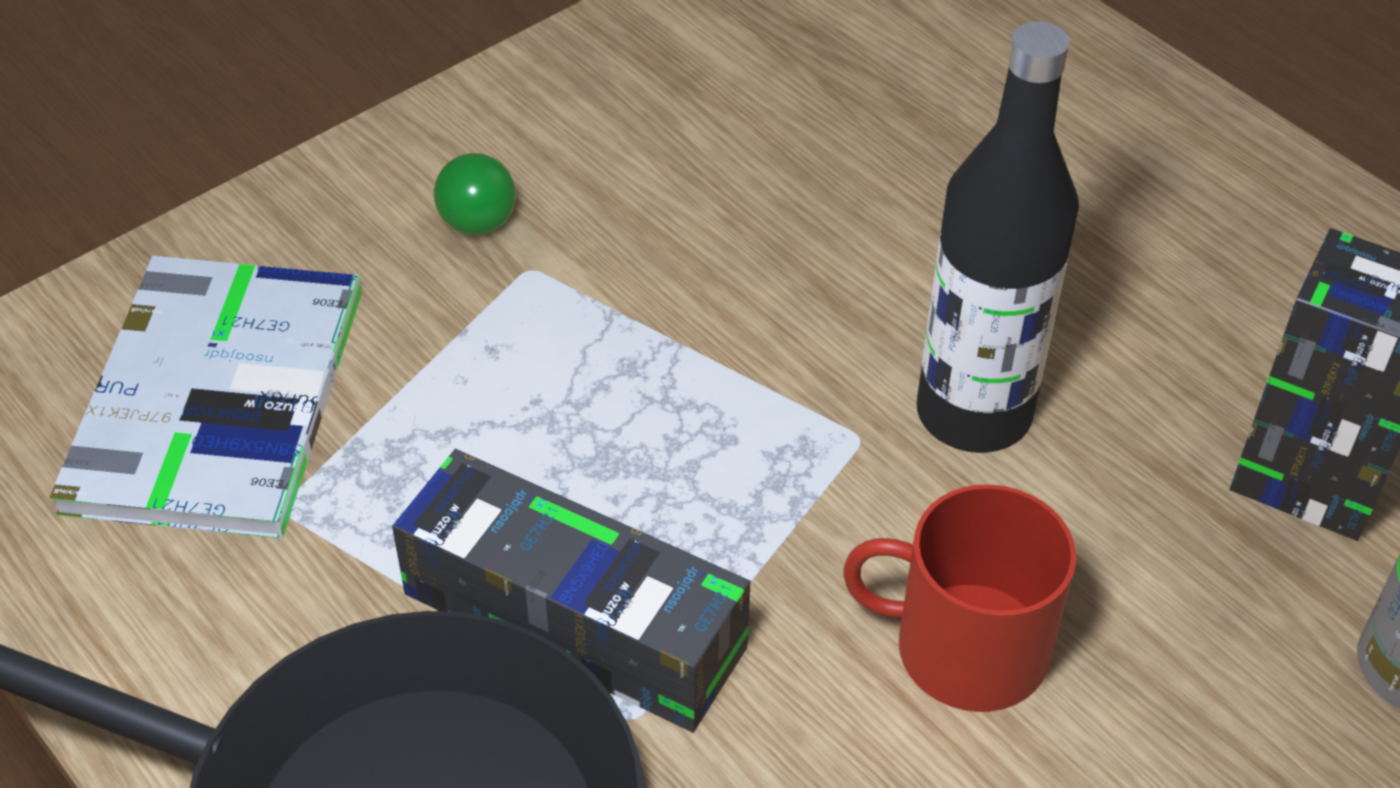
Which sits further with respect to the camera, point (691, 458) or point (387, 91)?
point (387, 91)

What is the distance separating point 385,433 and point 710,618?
0.287m

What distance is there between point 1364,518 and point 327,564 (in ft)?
2.055

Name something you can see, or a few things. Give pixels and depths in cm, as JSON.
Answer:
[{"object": "book", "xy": [210, 398], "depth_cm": 122.9}]

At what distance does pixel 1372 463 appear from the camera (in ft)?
3.718

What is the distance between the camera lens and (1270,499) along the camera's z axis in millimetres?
1196

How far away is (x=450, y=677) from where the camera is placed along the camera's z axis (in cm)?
110.2

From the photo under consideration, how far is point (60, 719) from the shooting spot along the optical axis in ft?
3.593

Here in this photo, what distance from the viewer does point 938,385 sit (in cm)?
120.1

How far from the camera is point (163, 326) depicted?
1.269 m

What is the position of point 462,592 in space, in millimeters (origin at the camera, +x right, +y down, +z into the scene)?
(-137, 114, 1113)

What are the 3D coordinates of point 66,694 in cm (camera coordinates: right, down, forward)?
(-34.0, 16.1, 103.8)

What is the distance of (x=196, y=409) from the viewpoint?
1.223 m

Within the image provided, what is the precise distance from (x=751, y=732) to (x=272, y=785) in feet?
0.876

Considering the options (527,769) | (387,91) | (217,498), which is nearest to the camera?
(527,769)

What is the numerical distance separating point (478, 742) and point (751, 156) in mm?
516

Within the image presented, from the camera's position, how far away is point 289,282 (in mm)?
1296
